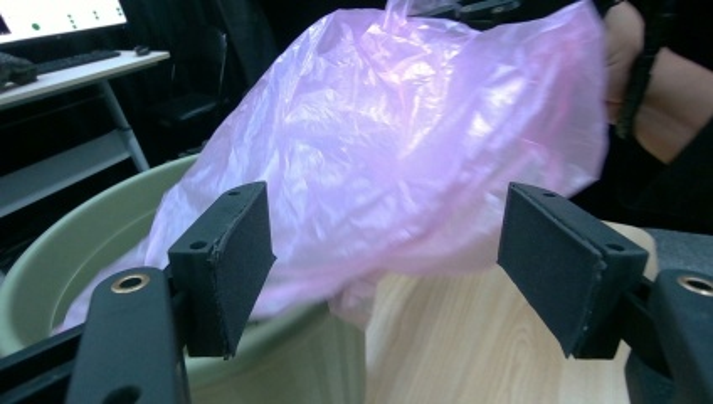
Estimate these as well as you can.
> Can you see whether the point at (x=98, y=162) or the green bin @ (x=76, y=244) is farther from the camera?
Between the point at (x=98, y=162) and the green bin @ (x=76, y=244), the object deeper in the scene is the point at (x=98, y=162).
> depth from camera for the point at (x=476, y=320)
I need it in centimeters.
In this image, the depth of the point at (x=476, y=320) is roughly 37.6 centimeters.
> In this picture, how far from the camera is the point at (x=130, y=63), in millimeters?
From the viewpoint of this photo, the point at (x=130, y=63) is 1439 millimeters away.
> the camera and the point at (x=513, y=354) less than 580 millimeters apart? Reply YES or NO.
YES
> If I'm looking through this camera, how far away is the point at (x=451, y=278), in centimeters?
From where the picture was taken, the point at (x=451, y=278) is about 42.9 centimeters away.
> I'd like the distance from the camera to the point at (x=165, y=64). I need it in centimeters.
From the lens, the point at (x=165, y=64) is about 198.9 centimeters away.
